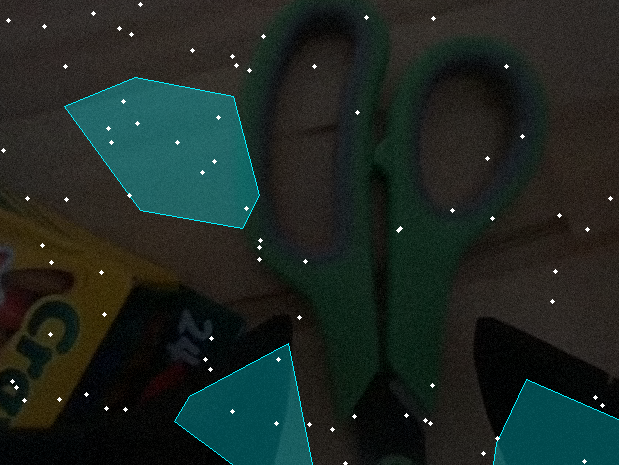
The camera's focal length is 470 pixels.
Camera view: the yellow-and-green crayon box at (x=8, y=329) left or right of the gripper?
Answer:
left
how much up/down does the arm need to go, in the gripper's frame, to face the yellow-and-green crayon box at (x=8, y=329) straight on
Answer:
1.4 cm up
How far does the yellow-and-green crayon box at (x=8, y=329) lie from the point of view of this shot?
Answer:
8.7 cm
